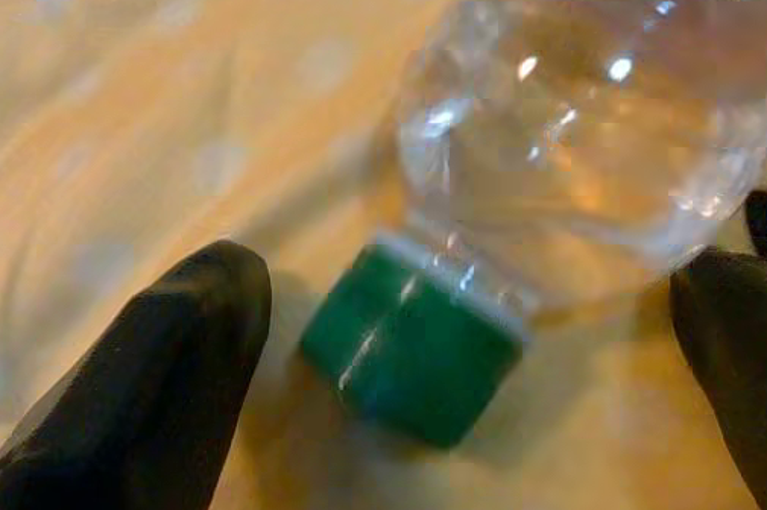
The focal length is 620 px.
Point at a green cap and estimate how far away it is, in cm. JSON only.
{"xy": [412, 345], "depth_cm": 8.9}
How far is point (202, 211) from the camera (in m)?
0.12
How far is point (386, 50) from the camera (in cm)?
12.6
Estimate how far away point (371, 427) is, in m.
0.09
